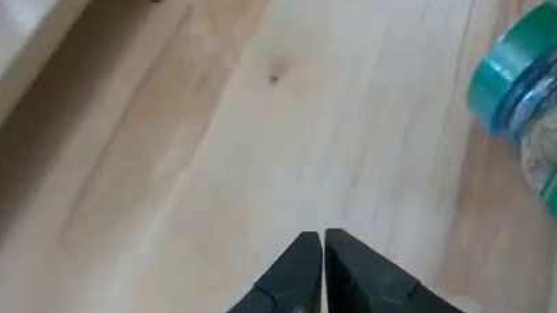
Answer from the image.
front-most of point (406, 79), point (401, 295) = point (401, 295)
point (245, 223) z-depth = 15.9 cm
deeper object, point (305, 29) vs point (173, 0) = point (173, 0)
